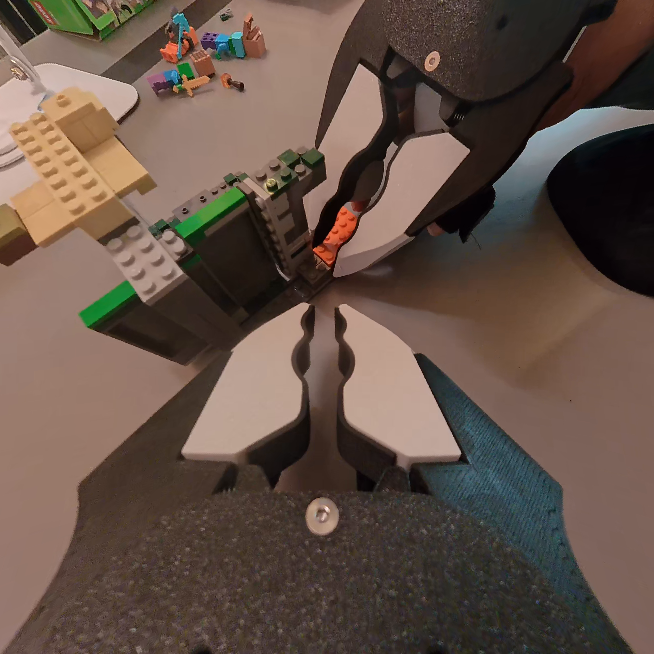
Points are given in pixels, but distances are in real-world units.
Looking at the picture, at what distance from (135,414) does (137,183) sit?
0.417ft

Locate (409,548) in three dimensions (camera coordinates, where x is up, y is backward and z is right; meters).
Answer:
(-0.037, -0.045, 0.014)

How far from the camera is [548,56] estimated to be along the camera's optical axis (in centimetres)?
9.0

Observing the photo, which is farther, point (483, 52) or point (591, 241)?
point (591, 241)

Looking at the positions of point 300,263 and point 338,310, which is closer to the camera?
point 338,310

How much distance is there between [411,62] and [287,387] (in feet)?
0.45

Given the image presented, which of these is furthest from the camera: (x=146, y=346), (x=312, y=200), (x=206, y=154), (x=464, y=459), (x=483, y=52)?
(x=206, y=154)

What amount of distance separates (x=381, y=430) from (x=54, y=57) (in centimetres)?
53.5

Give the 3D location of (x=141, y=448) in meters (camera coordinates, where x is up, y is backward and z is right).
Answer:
(-0.028, -0.063, -0.043)

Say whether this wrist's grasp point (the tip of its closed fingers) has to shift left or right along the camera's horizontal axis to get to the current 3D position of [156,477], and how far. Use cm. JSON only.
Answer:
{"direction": "left", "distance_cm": 3.5}

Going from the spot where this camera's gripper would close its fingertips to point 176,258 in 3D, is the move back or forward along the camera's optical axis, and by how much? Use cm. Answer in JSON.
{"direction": "back", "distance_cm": 3.3}

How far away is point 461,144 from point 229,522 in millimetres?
146

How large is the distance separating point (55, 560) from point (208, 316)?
0.15 m

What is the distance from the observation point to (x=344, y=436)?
7.1 centimetres

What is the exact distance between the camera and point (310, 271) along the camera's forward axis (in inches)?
6.76

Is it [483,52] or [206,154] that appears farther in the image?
[206,154]

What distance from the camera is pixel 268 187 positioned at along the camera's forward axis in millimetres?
119

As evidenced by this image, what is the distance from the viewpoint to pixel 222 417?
0.233ft

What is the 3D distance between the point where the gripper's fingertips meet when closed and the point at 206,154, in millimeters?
202

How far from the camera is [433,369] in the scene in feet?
0.29

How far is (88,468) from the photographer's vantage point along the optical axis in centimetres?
15.4

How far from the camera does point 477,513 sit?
0.05 m

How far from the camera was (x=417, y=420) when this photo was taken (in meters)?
0.07

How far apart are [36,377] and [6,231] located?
0.400 feet

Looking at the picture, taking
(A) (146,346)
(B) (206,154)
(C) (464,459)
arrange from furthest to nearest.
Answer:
(B) (206,154), (A) (146,346), (C) (464,459)

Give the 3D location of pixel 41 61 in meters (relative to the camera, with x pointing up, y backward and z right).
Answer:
(0.307, -0.318, -0.331)

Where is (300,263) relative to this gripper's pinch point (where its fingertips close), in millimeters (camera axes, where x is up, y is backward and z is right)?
(31, -30, -16)
